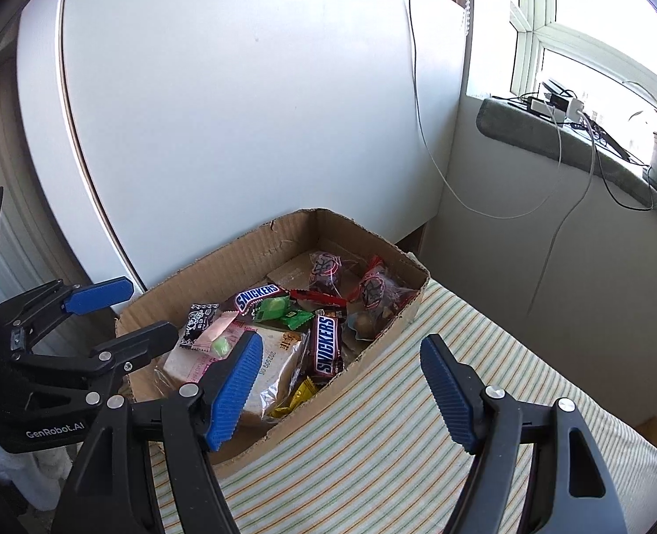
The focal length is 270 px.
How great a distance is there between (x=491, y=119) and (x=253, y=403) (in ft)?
1.937

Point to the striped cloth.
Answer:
(404, 429)

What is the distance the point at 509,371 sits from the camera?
0.212 metres

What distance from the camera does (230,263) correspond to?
271mm

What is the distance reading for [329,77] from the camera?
246 mm

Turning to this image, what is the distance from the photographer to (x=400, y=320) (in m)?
0.211

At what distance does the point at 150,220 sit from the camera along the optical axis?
204 millimetres

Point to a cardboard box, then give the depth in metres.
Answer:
[232, 257], 0.271 metres

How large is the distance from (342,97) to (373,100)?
5.7 centimetres

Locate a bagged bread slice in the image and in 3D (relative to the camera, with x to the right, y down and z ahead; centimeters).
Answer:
(276, 363), at (-3.9, 7.1, 19.0)

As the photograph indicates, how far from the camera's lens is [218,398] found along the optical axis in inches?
2.85

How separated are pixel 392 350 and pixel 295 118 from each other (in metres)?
0.253

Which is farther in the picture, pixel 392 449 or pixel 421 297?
pixel 421 297

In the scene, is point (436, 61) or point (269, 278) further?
point (436, 61)

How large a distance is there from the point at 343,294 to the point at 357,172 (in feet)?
0.592

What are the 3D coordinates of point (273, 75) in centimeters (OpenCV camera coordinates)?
(-5.4, -18.1, 20.8)

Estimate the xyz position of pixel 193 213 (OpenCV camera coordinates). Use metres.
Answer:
(-0.130, -0.051, 0.234)

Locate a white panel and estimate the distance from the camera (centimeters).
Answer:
[250, 112], 21.6 centimeters

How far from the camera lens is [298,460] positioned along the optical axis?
17.1 cm

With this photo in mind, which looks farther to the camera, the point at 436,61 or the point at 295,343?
the point at 436,61

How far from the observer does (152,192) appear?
0.193 meters
